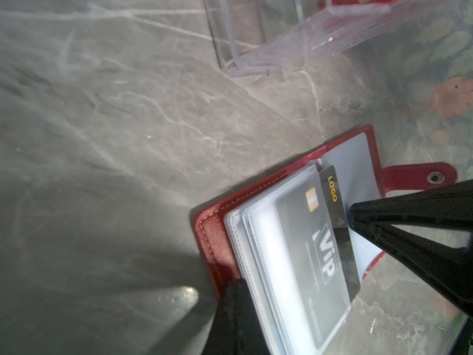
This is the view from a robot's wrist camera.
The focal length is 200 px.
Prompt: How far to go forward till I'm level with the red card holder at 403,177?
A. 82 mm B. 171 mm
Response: A

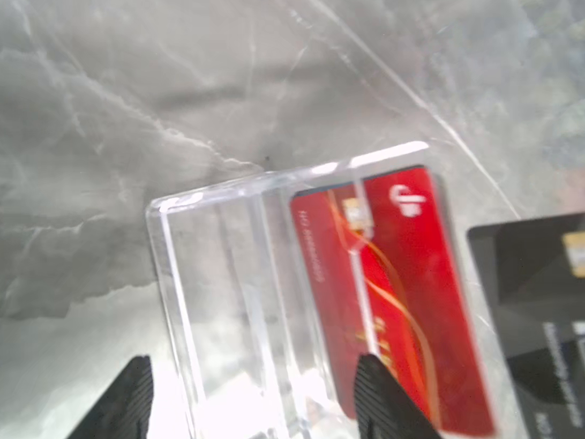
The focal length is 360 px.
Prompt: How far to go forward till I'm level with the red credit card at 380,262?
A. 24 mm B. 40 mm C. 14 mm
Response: B

